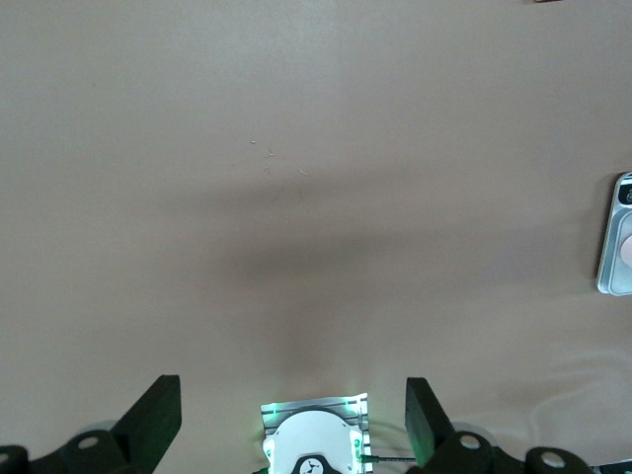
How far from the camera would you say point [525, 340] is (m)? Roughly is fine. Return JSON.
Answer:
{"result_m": 0.68}
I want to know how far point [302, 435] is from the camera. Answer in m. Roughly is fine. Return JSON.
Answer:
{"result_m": 0.66}
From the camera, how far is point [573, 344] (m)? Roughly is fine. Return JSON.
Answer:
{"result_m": 0.69}
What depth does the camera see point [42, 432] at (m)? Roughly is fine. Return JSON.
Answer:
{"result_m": 0.69}
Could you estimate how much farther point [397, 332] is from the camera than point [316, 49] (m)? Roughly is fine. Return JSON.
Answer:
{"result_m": 0.17}
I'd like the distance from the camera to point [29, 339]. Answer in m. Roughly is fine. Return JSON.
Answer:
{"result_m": 0.62}
